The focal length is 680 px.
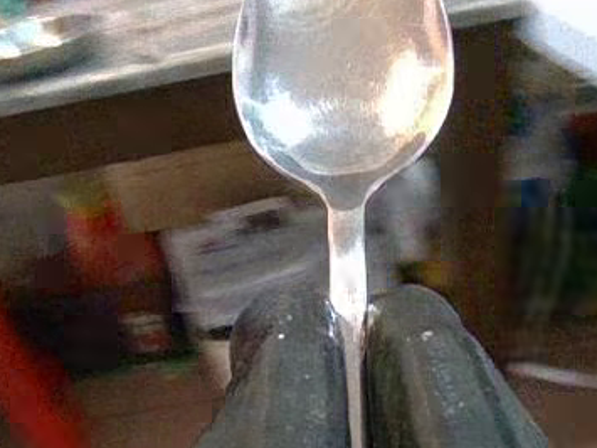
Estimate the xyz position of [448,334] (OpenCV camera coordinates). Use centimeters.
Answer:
(1.7, 1.3, 7.8)

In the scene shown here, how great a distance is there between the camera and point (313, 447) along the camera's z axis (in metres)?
0.06

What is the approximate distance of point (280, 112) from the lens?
0.394 ft

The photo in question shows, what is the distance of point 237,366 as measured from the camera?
8.5 cm

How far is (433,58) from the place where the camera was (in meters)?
0.12

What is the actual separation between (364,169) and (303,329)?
41mm

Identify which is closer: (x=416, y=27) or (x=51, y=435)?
(x=416, y=27)

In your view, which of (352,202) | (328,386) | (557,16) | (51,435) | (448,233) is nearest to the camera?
(328,386)

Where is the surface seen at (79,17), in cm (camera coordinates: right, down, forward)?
(-23.2, -21.7, 73.1)

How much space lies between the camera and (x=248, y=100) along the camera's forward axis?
0.12 m

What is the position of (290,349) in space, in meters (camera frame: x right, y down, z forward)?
(-0.001, 0.014, 0.077)

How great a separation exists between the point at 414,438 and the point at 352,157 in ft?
0.20

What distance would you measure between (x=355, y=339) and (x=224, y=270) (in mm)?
1049

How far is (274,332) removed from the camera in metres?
0.08

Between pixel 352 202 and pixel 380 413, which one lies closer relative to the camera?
pixel 380 413

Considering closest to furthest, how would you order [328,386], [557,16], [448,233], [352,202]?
[328,386] → [352,202] → [557,16] → [448,233]

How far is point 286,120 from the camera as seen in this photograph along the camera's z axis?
12.0 cm

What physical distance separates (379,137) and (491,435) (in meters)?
0.06

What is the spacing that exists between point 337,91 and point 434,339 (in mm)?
56

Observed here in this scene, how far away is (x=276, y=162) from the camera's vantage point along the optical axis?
12.0 centimetres

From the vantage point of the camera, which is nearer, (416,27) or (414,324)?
(414,324)

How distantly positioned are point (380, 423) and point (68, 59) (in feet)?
2.15

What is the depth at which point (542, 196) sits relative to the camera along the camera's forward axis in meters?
1.04
